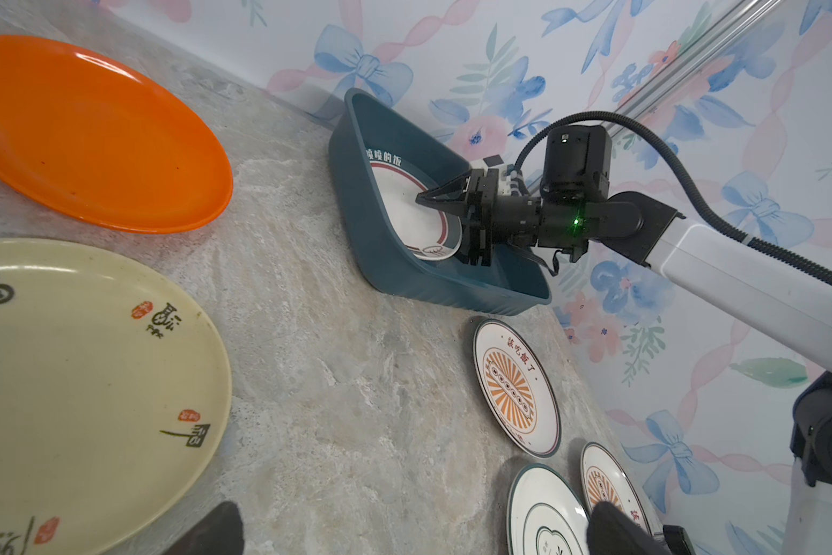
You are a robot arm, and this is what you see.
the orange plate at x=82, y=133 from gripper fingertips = 0.327 metres
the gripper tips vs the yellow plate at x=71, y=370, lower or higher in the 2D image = Lower
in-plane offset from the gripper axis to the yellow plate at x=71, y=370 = Left: 0.181 metres, down: 0.022 metres
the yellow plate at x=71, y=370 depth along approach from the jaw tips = 0.098 metres
